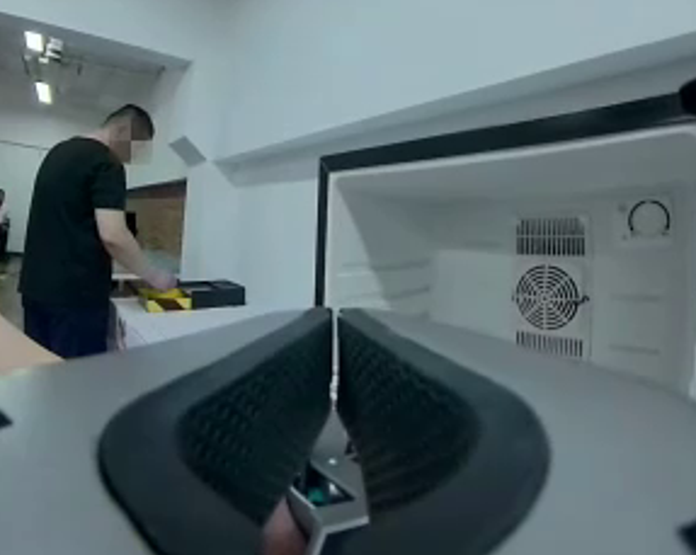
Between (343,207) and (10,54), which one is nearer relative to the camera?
(343,207)

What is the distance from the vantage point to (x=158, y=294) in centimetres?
150.7

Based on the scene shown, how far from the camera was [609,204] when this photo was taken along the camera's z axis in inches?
14.74

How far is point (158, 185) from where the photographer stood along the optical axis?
3033 mm

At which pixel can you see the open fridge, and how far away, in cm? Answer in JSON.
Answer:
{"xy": [517, 248], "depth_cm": 47.3}

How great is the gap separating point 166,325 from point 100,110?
4.918 meters

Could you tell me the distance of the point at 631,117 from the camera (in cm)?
19.4

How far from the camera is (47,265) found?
1149 mm

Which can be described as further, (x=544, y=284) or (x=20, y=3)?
(x=20, y=3)

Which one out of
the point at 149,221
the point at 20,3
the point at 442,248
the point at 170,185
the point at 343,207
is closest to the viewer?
the point at 343,207

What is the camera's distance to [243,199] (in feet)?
6.367

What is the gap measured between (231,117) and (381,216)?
1679mm

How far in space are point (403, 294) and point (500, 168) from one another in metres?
0.263

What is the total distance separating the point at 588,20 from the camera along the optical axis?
0.573 meters

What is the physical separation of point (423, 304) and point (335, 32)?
3.645 ft

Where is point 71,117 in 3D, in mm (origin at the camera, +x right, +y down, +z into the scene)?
(-4042, -1986, 4190)

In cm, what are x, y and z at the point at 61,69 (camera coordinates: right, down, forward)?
(-368.9, -231.1, 338.6)

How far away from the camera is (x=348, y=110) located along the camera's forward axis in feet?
3.756
